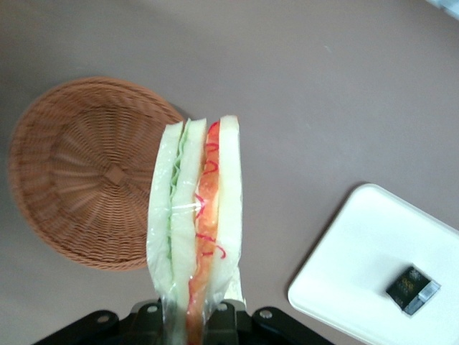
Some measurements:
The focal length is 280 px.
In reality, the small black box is 2.7 inches wide.
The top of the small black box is 1.7 inches above the table.
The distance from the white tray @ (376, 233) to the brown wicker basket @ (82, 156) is 20.3 inches.
